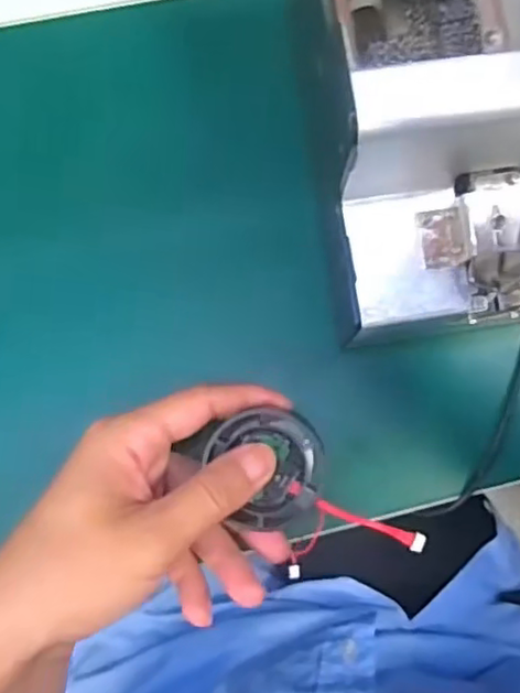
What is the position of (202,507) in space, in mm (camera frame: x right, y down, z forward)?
(-23, 65, 293)

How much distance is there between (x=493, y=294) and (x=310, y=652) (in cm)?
22.0

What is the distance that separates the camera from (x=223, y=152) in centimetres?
42.6

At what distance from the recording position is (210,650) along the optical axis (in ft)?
1.390

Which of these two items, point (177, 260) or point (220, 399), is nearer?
point (220, 399)

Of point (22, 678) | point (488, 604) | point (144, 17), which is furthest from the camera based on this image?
point (488, 604)

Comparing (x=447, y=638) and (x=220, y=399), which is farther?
(x=447, y=638)

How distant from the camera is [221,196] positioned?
17.02 inches

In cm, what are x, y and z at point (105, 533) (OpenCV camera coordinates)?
(-6.0, 7.3, 28.5)

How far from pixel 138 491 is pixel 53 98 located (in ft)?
0.767

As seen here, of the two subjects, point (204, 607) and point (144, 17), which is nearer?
point (204, 607)

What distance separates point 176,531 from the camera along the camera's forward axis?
290mm

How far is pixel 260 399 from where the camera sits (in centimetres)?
33.5

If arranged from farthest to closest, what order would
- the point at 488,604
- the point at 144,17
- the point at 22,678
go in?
the point at 488,604 → the point at 144,17 → the point at 22,678

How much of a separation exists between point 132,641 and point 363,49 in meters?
0.377

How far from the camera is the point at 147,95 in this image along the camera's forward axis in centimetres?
41.2

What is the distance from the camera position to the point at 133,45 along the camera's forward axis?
404 millimetres

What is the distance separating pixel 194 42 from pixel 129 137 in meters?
0.064

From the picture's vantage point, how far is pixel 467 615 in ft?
1.411

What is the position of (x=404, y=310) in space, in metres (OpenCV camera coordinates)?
(0.061, -0.015, 0.297)

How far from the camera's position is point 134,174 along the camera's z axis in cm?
42.1

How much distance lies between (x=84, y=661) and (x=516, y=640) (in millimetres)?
279

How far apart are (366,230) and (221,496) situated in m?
0.126
